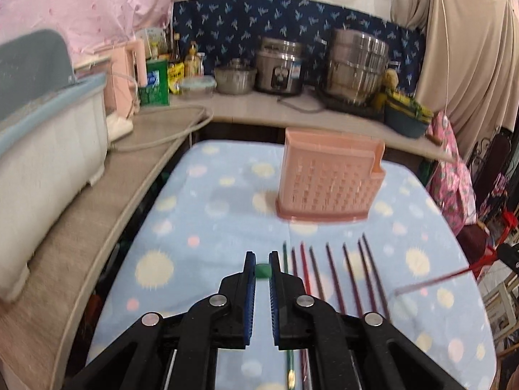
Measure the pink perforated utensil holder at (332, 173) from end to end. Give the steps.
True span ≈ 15.8 cm
Endpoints: (327, 221), (336, 132)
Span in pixels = √((336 - 327)² + (221 - 132)²) = 89 px
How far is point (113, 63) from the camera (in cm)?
42.5
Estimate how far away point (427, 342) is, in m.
0.211
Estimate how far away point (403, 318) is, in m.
0.249
